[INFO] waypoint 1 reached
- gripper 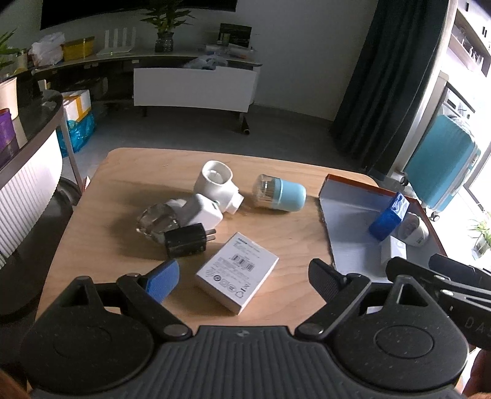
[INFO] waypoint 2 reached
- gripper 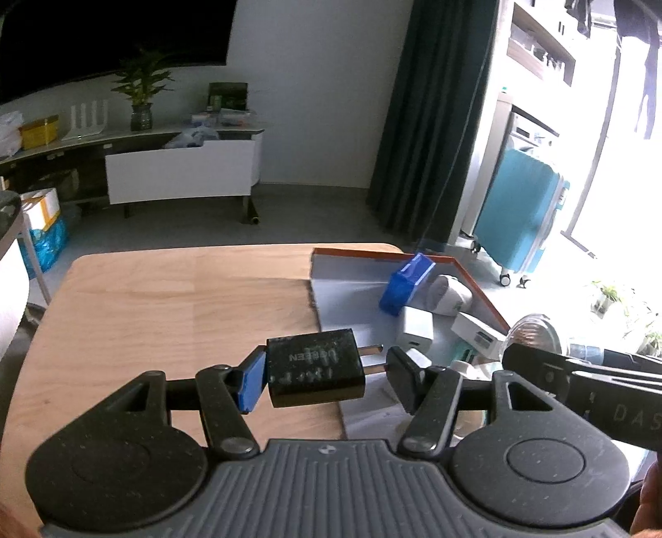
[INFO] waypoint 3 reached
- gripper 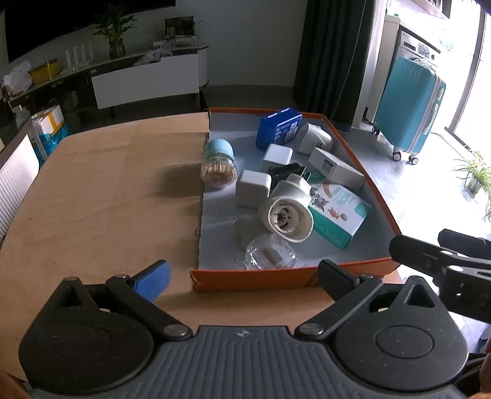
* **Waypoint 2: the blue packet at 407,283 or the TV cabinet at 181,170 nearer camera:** The blue packet.
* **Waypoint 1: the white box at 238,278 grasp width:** 5.8 centimetres.
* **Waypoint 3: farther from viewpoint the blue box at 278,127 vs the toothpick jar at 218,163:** The blue box.
